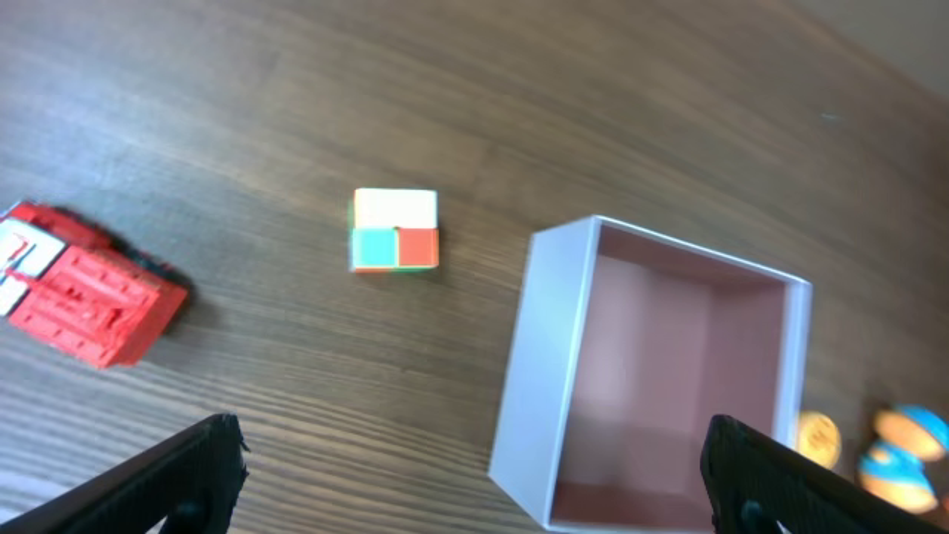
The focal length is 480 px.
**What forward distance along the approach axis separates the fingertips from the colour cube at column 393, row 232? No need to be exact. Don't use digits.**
Twenty-one centimetres

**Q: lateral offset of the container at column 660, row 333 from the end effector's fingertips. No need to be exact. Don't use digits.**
Right sixteen centimetres

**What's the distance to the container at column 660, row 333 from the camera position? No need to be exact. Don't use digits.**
Forty-two centimetres

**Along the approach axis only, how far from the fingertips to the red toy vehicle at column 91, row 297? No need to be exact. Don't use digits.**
Thirteen centimetres

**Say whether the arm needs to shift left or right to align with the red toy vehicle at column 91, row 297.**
Left

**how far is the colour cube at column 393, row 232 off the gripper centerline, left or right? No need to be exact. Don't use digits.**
Left five centimetres

